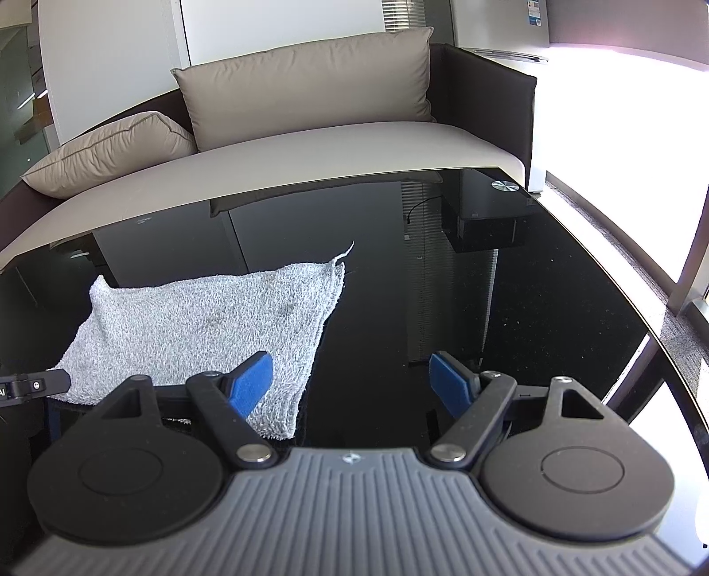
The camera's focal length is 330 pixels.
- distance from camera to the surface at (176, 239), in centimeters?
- 39.1 cm
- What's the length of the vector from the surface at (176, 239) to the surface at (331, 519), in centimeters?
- 42.8 cm
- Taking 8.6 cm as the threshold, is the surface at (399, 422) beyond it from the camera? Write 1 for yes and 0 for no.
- 1
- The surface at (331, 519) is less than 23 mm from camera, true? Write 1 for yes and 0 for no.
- 0
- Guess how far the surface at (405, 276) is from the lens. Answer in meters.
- 0.263 m
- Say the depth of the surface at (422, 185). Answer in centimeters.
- 41.5 cm
